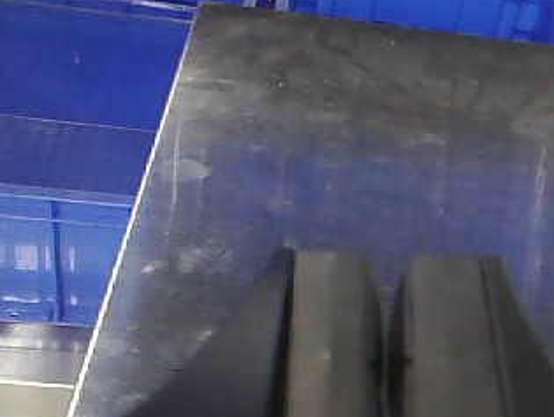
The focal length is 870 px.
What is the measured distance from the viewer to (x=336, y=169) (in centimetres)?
44.1

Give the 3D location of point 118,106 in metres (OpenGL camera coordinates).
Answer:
(-0.199, 0.130, -1.120)

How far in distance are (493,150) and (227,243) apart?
165 millimetres

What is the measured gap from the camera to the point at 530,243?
41.2 centimetres

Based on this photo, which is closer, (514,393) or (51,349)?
(514,393)

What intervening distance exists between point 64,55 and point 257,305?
1023 millimetres

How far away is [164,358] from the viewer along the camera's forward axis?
344mm

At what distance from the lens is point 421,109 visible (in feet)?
1.601

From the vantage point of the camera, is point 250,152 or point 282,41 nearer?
point 250,152

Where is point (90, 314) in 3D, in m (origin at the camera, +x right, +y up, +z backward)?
(-0.179, -0.101, -0.882)

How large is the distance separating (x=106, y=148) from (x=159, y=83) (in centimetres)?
10.6

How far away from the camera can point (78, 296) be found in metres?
0.873

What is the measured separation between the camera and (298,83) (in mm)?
496

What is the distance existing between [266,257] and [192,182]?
0.060m

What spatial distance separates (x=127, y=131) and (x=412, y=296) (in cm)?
106.7

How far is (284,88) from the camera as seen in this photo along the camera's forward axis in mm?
491

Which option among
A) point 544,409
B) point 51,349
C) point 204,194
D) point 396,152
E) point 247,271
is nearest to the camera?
point 544,409

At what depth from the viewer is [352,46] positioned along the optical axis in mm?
533

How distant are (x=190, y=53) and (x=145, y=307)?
7.66 inches

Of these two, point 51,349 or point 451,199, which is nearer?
point 451,199

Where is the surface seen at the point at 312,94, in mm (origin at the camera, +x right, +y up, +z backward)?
(20, 65, -490)

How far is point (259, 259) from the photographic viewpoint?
38.8 cm

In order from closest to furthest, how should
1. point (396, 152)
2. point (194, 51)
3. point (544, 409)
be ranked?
point (544, 409) → point (396, 152) → point (194, 51)
